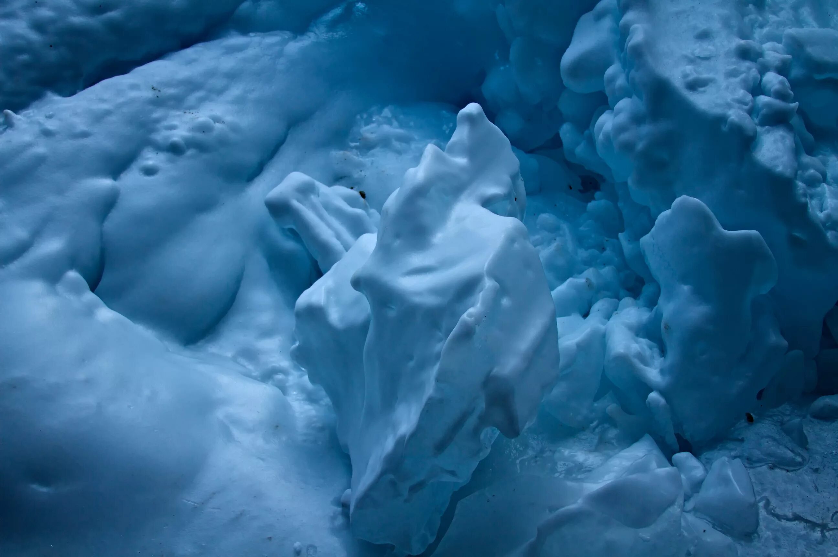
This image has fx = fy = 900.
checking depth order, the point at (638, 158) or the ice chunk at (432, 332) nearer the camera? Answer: ice chunk at (432, 332)
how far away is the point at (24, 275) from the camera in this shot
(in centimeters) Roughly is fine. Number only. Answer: 121
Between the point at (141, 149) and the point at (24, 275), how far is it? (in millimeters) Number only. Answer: 279
